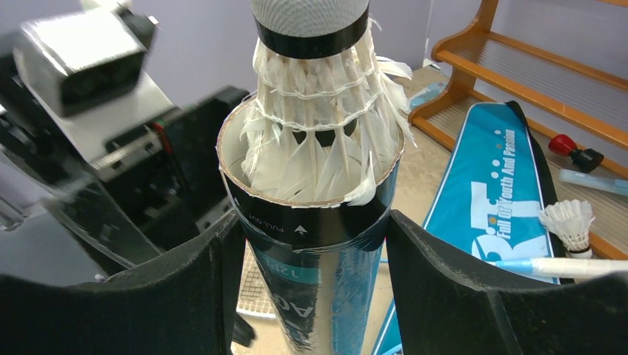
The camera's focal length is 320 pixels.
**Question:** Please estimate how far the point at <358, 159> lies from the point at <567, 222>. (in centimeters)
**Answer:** Roughly 48.7 cm.

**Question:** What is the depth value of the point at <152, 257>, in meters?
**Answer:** Roughly 0.165 m.

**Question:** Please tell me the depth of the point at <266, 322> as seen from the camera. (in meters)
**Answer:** Roughly 0.453 m.

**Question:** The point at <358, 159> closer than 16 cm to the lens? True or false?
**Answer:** True.

